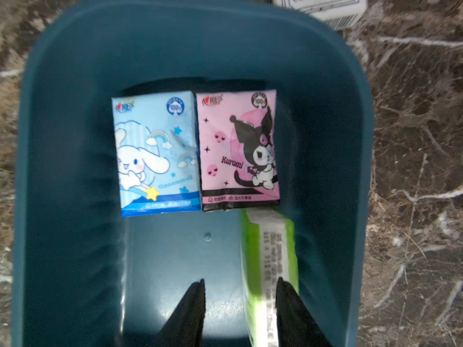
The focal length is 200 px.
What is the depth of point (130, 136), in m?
0.123
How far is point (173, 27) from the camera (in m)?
0.098
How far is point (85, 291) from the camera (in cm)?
12.5
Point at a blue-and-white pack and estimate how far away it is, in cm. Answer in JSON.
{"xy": [156, 147], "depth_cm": 12.4}
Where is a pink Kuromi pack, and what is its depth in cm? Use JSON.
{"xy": [235, 116], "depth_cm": 12.4}
